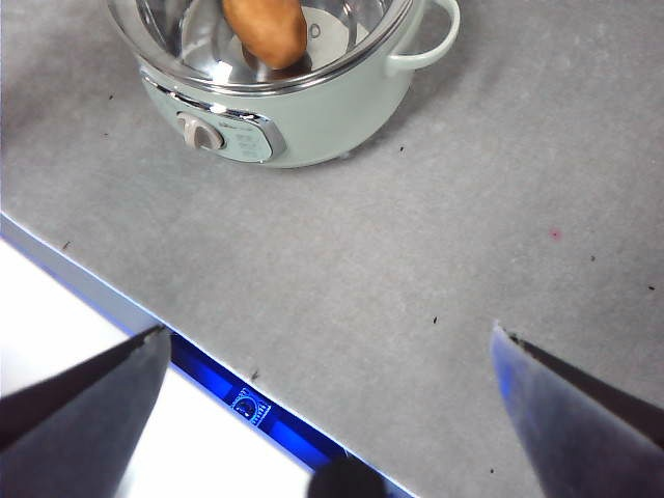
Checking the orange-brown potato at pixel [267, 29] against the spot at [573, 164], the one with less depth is the orange-brown potato at pixel [267, 29].
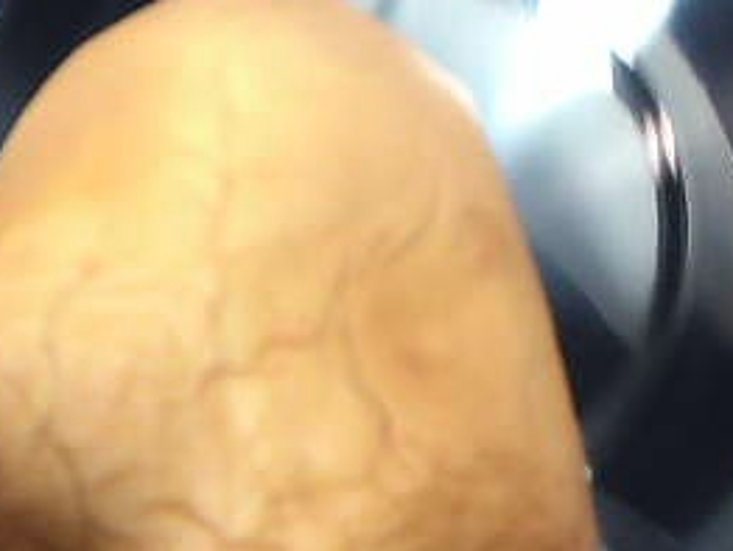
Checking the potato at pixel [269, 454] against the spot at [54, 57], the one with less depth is the potato at pixel [269, 454].
